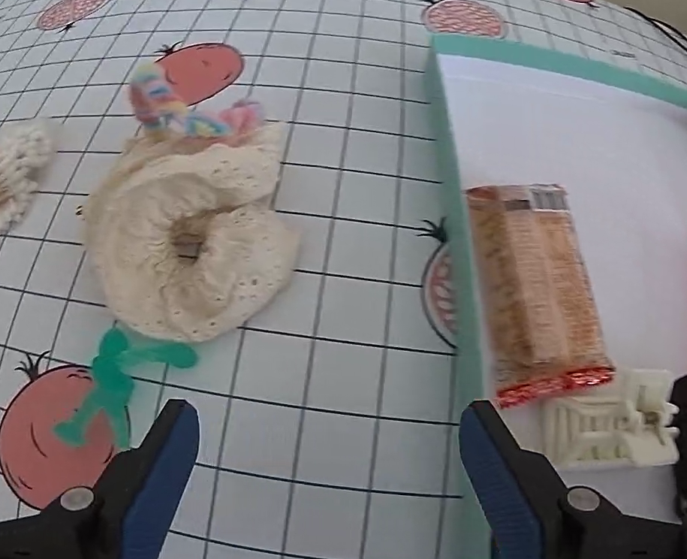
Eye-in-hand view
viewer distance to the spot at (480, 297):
19 centimeters.
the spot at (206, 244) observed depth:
18 centimeters.
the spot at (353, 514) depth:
16 centimeters.
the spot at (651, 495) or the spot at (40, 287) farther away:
The spot at (40, 287).
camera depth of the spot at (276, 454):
17 centimeters.
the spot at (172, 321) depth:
18 centimeters.
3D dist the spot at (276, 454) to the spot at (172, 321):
7 centimeters.
